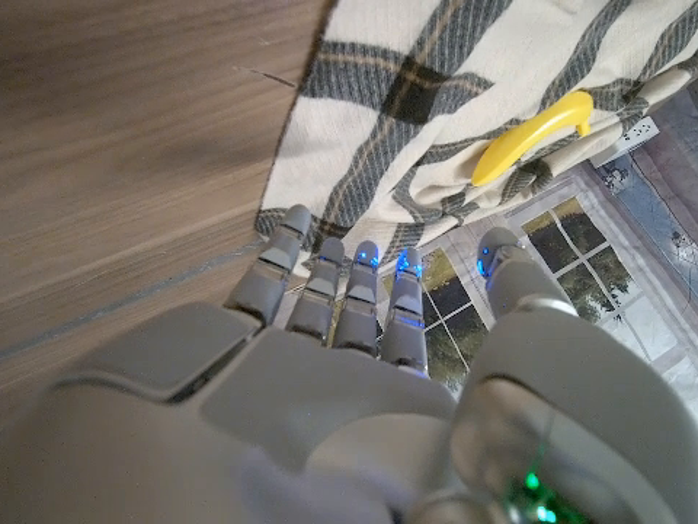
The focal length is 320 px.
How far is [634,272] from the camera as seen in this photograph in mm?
651

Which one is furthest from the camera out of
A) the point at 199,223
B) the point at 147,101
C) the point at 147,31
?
the point at 199,223

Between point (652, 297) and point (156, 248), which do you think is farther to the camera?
point (652, 297)

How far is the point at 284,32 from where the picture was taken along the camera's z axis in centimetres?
16.6

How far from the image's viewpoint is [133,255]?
286 mm

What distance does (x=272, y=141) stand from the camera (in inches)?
9.15

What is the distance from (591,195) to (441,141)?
635 mm

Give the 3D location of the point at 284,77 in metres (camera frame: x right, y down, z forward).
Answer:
(-0.035, -0.094, 0.189)

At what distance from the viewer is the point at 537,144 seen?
0.39 m

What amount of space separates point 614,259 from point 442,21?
73.5 centimetres

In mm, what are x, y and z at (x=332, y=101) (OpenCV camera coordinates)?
(-9, -95, 214)

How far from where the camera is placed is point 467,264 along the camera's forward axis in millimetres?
659

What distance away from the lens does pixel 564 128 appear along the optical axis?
0.38m

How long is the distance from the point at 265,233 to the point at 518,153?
0.982 feet

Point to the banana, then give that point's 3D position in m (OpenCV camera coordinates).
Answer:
(534,134), at (0.212, -0.134, 0.350)

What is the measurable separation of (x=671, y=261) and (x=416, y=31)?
33.87 inches

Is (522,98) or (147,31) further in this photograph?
(522,98)

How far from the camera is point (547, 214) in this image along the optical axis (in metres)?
0.70
